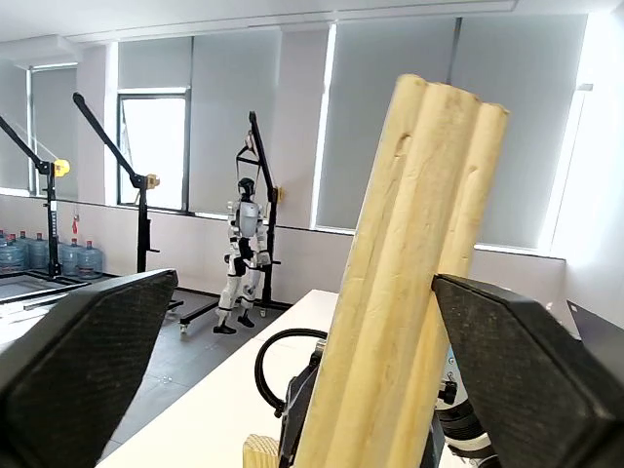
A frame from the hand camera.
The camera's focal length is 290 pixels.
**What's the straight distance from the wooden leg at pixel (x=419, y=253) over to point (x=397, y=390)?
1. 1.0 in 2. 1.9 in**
2

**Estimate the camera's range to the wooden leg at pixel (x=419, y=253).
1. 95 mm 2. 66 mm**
1

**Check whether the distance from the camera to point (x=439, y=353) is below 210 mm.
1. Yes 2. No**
1

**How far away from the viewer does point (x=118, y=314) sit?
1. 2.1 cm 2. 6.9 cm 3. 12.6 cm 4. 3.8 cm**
2

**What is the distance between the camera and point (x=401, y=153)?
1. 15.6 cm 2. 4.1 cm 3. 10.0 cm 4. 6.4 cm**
3

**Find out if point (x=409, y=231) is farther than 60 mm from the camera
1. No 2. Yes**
2

